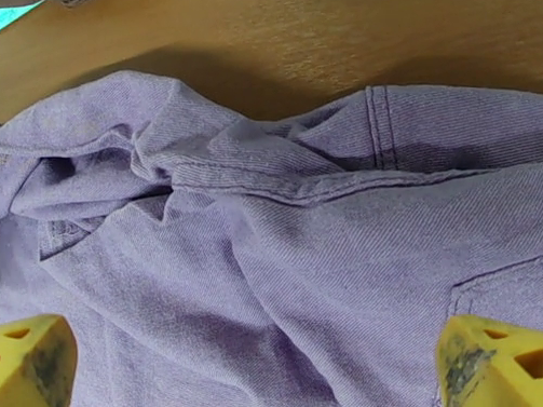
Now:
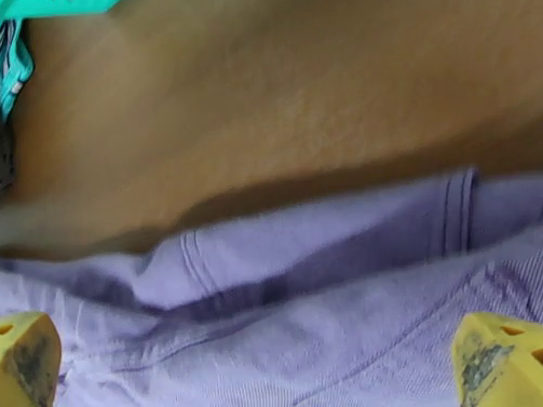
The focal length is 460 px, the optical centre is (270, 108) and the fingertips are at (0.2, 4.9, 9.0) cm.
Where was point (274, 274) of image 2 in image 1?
[470, 144]
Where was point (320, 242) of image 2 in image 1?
[524, 127]
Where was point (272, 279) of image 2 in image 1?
[466, 148]
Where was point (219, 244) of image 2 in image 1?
[418, 105]
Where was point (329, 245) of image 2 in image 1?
[532, 133]
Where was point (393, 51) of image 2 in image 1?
out of view
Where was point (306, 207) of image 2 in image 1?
[516, 92]
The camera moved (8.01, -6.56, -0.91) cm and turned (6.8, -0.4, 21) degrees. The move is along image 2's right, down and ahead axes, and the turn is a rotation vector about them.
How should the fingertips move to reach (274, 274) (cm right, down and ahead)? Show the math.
Same point in image 1: (470, 144)
Lens distortion: small
With the camera's turn undone = (470, 144) rotated by (-6.8, 0.4, -21) degrees = (485, 123)
Parallax in x = 485 − 274 = 211 px
Pixels from centre = 485 − 270 = 215 px
Depth = (focal length × move right − pixels from centre × move ahead) / parallax = (460 × 8.01 − 215 × (-0.91)) / 211 = (3684.6 − (-195.65)) / 211 = 3880.25 / 211 = 18.4 cm
Right of the camera ≈ 0.2 cm
Down from the camera ≈ 7.0 cm
Offset = (right, down, depth) − fingertips = (0.2, 7.0, 18.4) − (0.2, 4.9, 9.0) = (0.0, 2.1, 9.4) cm
Between the fingers? no
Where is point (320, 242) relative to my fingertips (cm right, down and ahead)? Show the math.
Same point in image 1: (524, 127)
Lens distortion: too large to triangulate
Depth by eye ≈ 18.3 cm
Right of the camera ≈ 2.1 cm
Down from the camera ≈ 5.5 cm
Offset = (right, down, depth) − fingertips = (2.1, 5.5, 18.3) − (0.2, 4.9, 9.0) = (1.9, 0.6, 9.3) cm
Between the fingers? no
